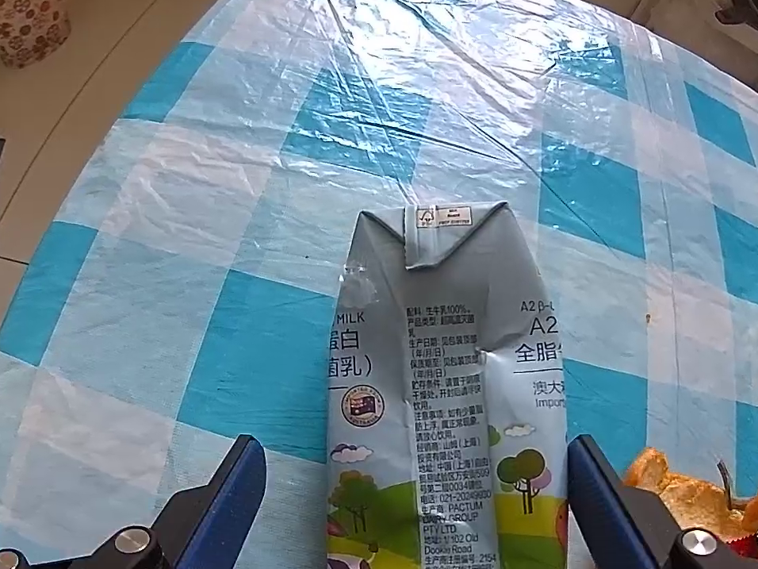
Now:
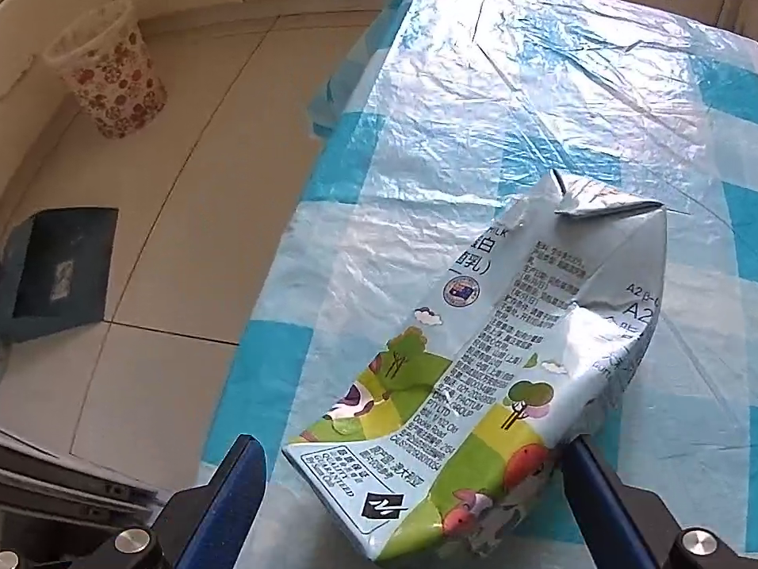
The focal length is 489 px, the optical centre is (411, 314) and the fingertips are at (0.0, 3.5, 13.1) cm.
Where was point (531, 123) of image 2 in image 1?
[350, 62]
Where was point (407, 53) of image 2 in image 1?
out of view
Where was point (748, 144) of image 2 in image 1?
[587, 106]
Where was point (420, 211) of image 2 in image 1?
[217, 132]
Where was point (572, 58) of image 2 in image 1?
[415, 9]
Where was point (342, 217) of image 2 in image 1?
[147, 133]
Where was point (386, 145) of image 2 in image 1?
[205, 73]
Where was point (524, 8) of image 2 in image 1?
out of view
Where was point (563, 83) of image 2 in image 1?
[396, 30]
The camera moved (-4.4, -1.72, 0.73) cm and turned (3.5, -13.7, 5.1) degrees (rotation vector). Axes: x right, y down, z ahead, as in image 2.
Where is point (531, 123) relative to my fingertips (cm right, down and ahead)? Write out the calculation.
In image 1: (350, 62)
Lens distortion: too large to triangulate
Estimated depth ≈ 21.2 cm
Right of the camera ≈ 5.6 cm
Down from the camera ≈ -8.9 cm
Offset = (right, down, depth) - fingertips = (5.6, -8.9, 21.2) - (0.0, 3.5, 13.1) = (5.6, -12.4, 8.1) cm
If I closed now, would that point be between the fingertips? no
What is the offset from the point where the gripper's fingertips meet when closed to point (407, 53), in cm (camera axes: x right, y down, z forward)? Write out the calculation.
In image 1: out of view, so can't triangulate
Estimated depth ≈ 23.9 cm
Right of the camera ≈ -0.3 cm
Down from the camera ≈ -14.1 cm
Offset = (right, down, depth) - fingertips = (-0.3, -14.1, 23.9) - (0.0, 3.5, 13.1) = (-0.3, -17.6, 10.8) cm
If I closed now, would that point be between the fingertips? no
